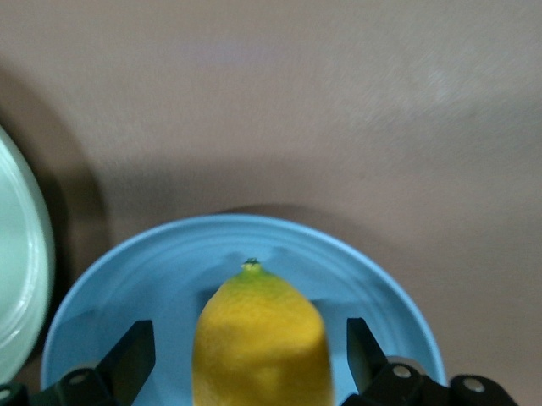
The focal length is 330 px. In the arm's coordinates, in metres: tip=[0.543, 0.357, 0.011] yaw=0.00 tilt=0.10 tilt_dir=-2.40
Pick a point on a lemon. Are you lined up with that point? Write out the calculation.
Lemon: pixel (257, 343)
Where the gripper would land: (251, 323)
Offset right in the picture ≈ 0.008 m
Offset up in the picture ≈ 0.015 m (measured parallel to the ground, though from here the point appears below the landing spot)
Picture right, in the arm's axes = (cos(yaw), sin(yaw)) = (cos(0.00), sin(0.00)) = (1.000, 0.000)
Picture up, in the arm's axes = (-sin(yaw), cos(yaw)) = (0.000, 1.000)
Move = offset right × picture right + offset up × picture up = 0.008 × (1.000, 0.000) + 0.015 × (0.000, 1.000) = (0.008, 0.015) m
Target = tip + move = (0.543, 0.357) + (0.008, 0.015) = (0.551, 0.372) m
Distance to move = √(0.008² + 0.015²) = 0.017 m
Lined up (within 0.02 m)? 0.017 < 0.02, so yes
